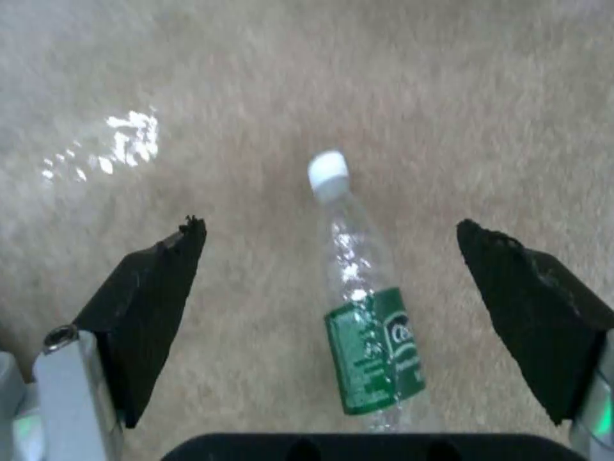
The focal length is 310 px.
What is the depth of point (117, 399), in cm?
7.3
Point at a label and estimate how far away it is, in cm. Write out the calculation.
Location: (374, 351)
Edges: (334, 363), (414, 341)
Span in the image = √((414 - 334)² + (363 - 341)²) = 83 px
True span ≈ 5.6 cm
Depth = focal length · true span / span in the image = 310 · 5.6 / 83 = 20.9 cm
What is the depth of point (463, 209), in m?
0.28
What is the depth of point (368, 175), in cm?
29.1
